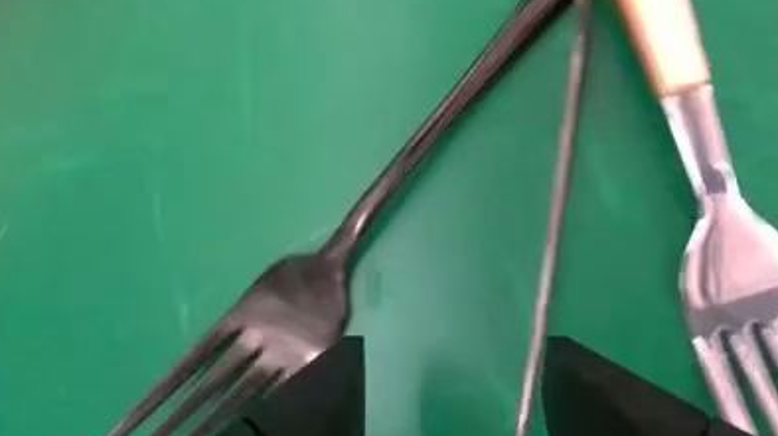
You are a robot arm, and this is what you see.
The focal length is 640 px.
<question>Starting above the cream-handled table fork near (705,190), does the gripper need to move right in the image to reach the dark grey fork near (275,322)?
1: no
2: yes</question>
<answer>1: no</answer>
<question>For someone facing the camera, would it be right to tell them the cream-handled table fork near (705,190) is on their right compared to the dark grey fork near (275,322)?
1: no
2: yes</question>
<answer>1: no</answer>
